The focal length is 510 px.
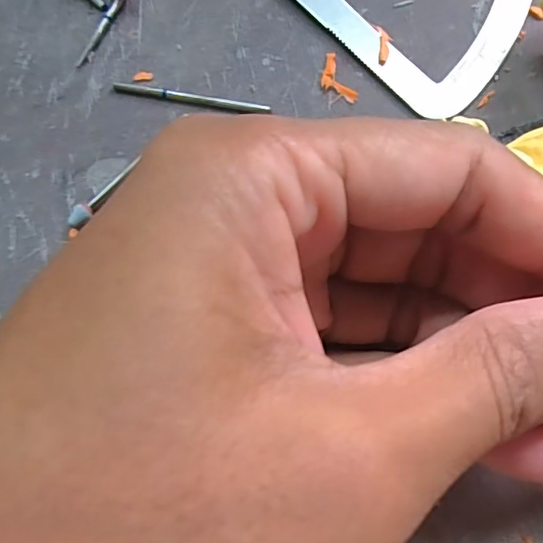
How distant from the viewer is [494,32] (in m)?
0.141

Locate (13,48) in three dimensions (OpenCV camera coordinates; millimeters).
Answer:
(-74, -64, 147)

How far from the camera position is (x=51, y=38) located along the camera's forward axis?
14.7 cm

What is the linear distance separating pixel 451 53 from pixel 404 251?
0.236 feet

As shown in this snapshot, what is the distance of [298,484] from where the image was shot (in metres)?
0.055

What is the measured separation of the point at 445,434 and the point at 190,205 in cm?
4.5

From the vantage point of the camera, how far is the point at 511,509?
0.115m

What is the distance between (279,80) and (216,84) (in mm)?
18

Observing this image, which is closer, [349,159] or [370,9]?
[349,159]

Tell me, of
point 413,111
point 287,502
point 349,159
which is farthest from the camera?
point 413,111

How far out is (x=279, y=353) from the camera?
0.068 m

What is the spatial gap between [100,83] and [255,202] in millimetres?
96

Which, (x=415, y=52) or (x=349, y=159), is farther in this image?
(x=415, y=52)

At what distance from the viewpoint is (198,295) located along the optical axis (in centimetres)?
6.3

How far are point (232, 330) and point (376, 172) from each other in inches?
1.40

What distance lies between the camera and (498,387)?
0.072 metres

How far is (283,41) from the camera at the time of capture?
145 millimetres

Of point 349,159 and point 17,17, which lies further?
point 17,17

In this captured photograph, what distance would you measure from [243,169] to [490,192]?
4.1 centimetres

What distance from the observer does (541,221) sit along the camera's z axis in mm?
82

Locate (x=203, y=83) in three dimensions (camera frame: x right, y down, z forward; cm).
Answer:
(-1.9, -5.3, 14.2)

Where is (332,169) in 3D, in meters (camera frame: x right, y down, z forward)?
(0.009, -0.016, 0.078)

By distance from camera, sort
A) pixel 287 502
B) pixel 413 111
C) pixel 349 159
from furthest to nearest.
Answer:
pixel 413 111 > pixel 349 159 > pixel 287 502
